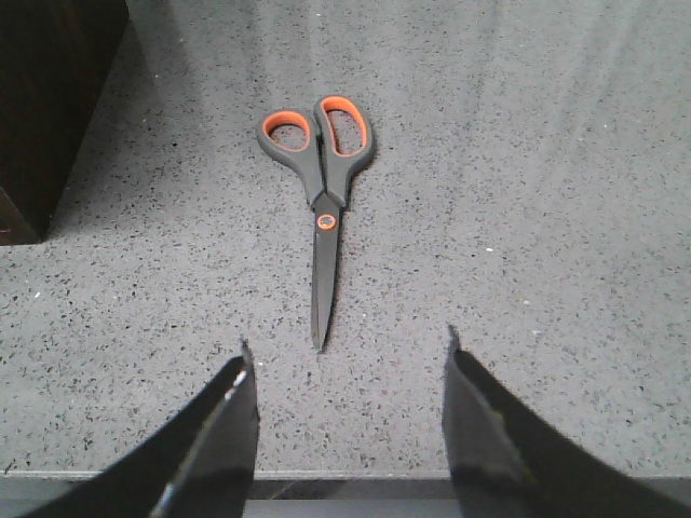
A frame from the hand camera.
The lateral correction needed for the scissors at (321, 183) is to the left.
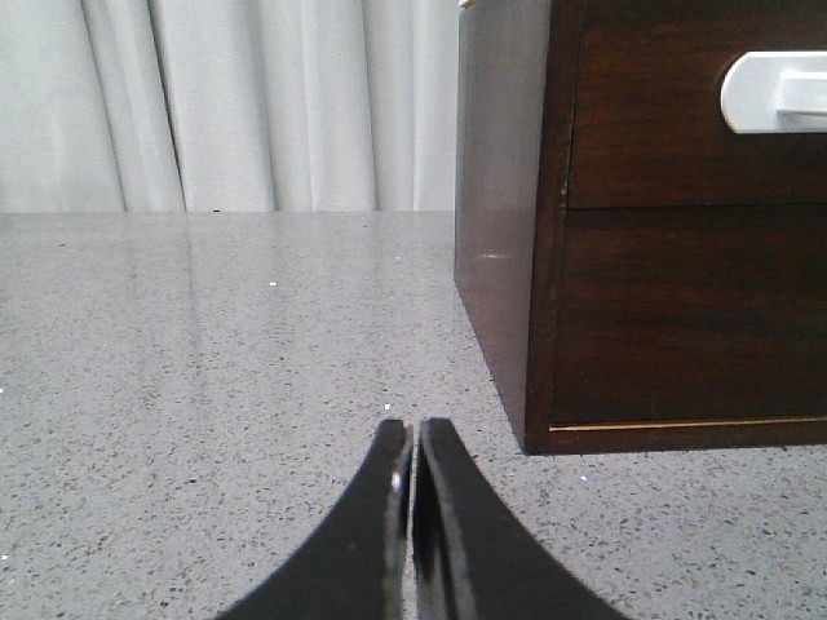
The lateral correction needed for the white handle at (773, 94) is to the right.
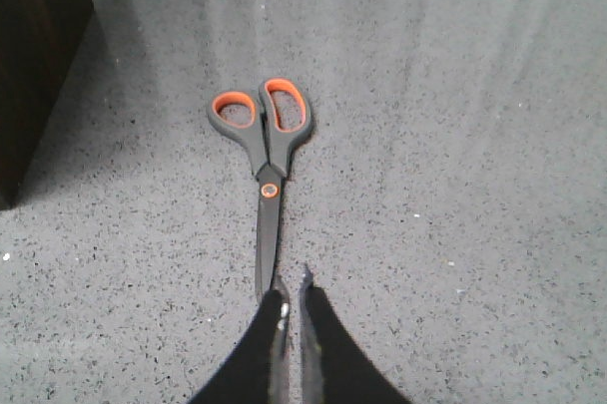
The lateral correction needed for the scissors at (265, 153) is to the left.
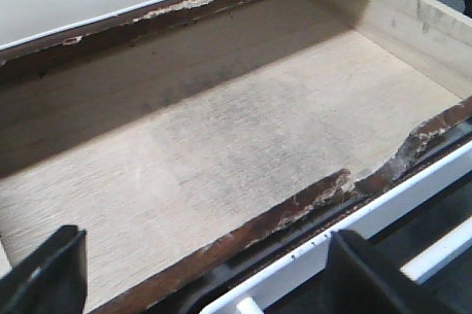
The lateral correction needed for the white handle at (448, 243) is to the right.
